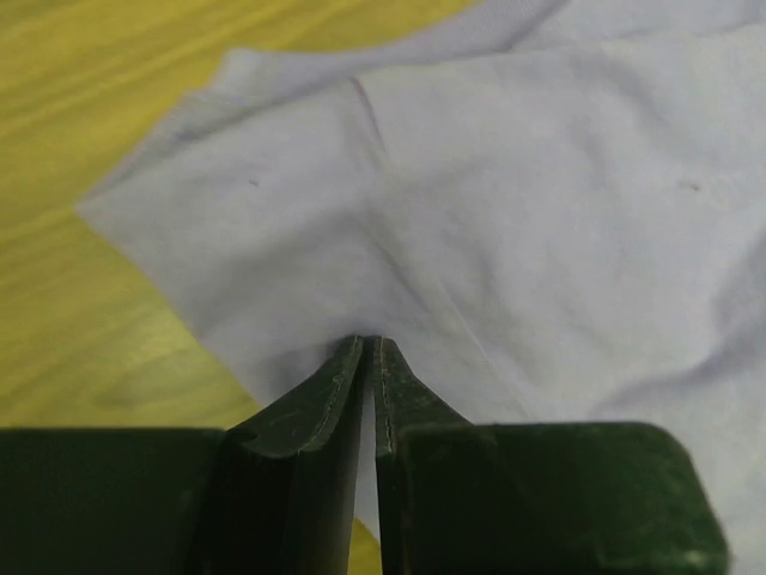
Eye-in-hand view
The gap between the jaw tips and the cloth seen at (539,215) is about 2.8 inches.
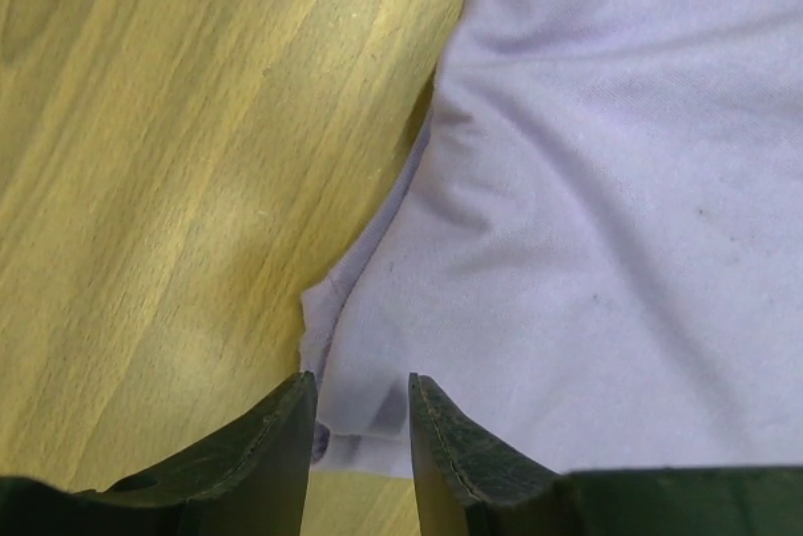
The gap between the jaw tips and the lavender cloth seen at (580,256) is about 3.2 inches.
